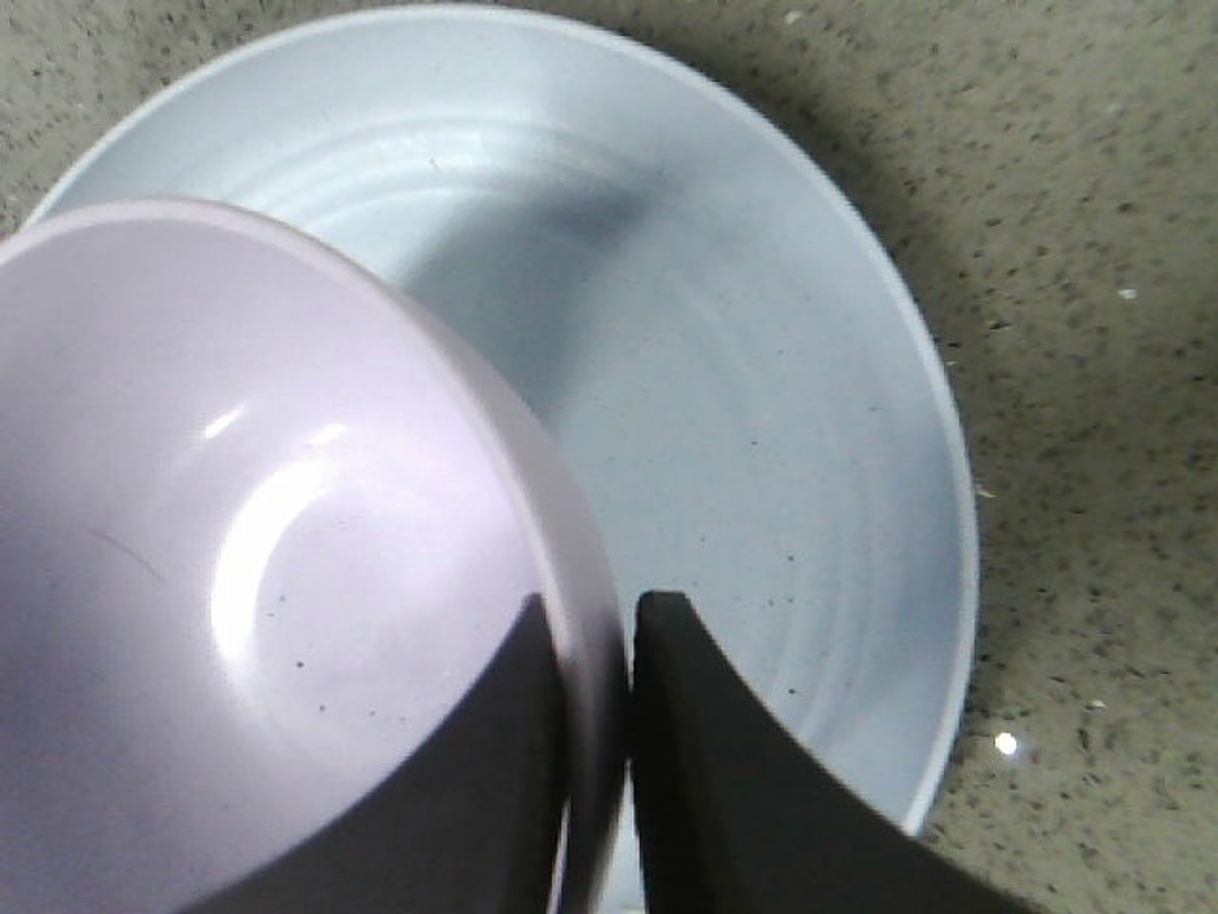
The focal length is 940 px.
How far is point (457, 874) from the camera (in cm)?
6.2
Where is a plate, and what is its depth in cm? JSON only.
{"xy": [762, 381], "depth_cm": 19.9}
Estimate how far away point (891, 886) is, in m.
0.06
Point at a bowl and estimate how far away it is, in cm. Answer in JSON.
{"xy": [231, 574], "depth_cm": 16.7}
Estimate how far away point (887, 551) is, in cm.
18.6
